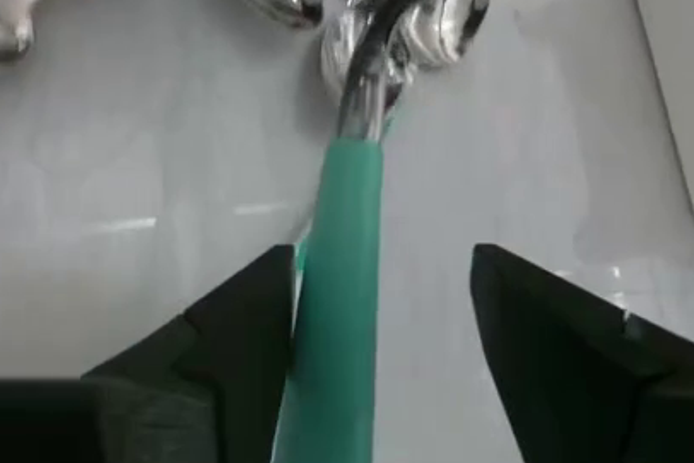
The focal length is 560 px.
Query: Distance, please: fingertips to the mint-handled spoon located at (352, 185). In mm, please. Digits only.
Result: 19
